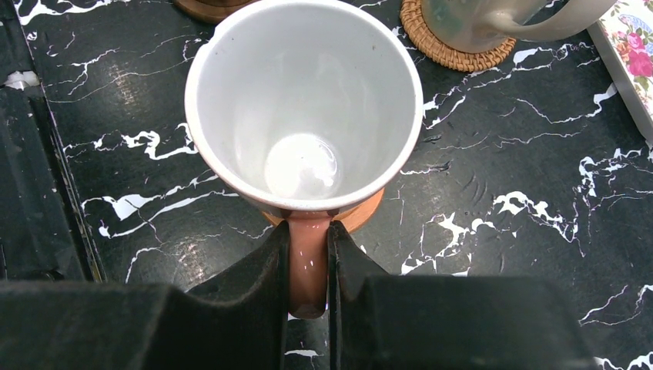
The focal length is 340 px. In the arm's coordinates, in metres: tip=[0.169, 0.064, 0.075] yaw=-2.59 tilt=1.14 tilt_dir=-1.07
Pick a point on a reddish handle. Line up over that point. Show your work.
Reddish handle: pixel (309, 223)
Going straight down, the gripper lands at: (309, 228)
Gap right in the picture ≈ -0.002 m
Gap up in the picture ≈ -0.001 m
Picture right, in the arm's axes = (cos(yaw), sin(yaw)) = (cos(-2.59), sin(-2.59)) = (-0.852, -0.524)
Picture up, in the arm's axes = (-sin(yaw), cos(yaw)) = (0.524, -0.852)
Move = gap right × picture right + gap up × picture up = -0.002 × (-0.852, -0.524) + (-0.001) × (0.524, -0.852) = (0.001, 0.002) m
Target = tip + move = (0.169, 0.064) + (0.001, 0.002) = (0.170, 0.066) m
Distance to move = √(0.001² + 0.002²) = 0.002 m
Lined up to begin with (within 0.02 m)? 0.002 < 0.02, so yes
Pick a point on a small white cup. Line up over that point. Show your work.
Small white cup: pixel (305, 100)
Going straight down, the gripper lands at: (309, 228)
Gap right in the picture ≈ -0.003 m
Gap up in the picture ≈ 0.058 m
Picture right, in the arm's axes = (cos(yaw), sin(yaw)) = (cos(-2.59), sin(-2.59)) = (-0.852, -0.524)
Picture up, in the arm's axes = (-sin(yaw), cos(yaw)) = (0.524, -0.852)
Move = gap right × picture right + gap up × picture up = -0.003 × (-0.852, -0.524) + 0.058 × (0.524, -0.852) = (0.033, -0.048) m
Target = tip + move = (0.169, 0.064) + (0.033, -0.048) = (0.202, 0.016) m
Distance to move = √(0.033² + (-0.048)²) = 0.058 m
Lined up to begin with (within 0.02 m)? 0.058 ≥ 0.02, so no
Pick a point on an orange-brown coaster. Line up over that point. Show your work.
Orange-brown coaster: pixel (466, 62)
Going straight down, the gripper lands at: (309, 228)
Gap right in the picture ≈ 0.122 m
Gap up in the picture ≈ 0.136 m
Picture right, in the arm's axes = (cos(yaw), sin(yaw)) = (cos(-2.59), sin(-2.59)) = (-0.852, -0.524)
Picture up, in the arm's axes = (-sin(yaw), cos(yaw)) = (0.524, -0.852)
Move = gap right × picture right + gap up × picture up = 0.122 × (-0.852, -0.524) + 0.136 × (0.524, -0.852) = (-0.033, -0.180) m
Target = tip + move = (0.169, 0.064) + (-0.033, -0.180) = (0.136, -0.116) m
Distance to move = √((-0.033)² + (-0.180)²) = 0.183 m
Lined up to begin with (within 0.02 m)? 0.183 ≥ 0.02, so no
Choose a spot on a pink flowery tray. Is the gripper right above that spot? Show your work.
Pink flowery tray: pixel (622, 31)
Going straight down, the gripper lands at: (309, 228)
Gap right in the picture ≈ 0.272 m
Gap up in the picture ≈ 0.180 m
Picture right, in the arm's axes = (cos(yaw), sin(yaw)) = (cos(-2.59), sin(-2.59)) = (-0.852, -0.524)
Picture up, in the arm's axes = (-sin(yaw), cos(yaw)) = (0.524, -0.852)
Move = gap right × picture right + gap up × picture up = 0.272 × (-0.852, -0.524) + 0.180 × (0.524, -0.852) = (-0.137, -0.296) m
Target = tip + move = (0.169, 0.064) + (-0.137, -0.296) = (0.032, -0.232) m
Distance to move = √((-0.137)² + (-0.296)²) = 0.326 m
Lined up (within 0.02 m)? 0.326 ≥ 0.02, so no
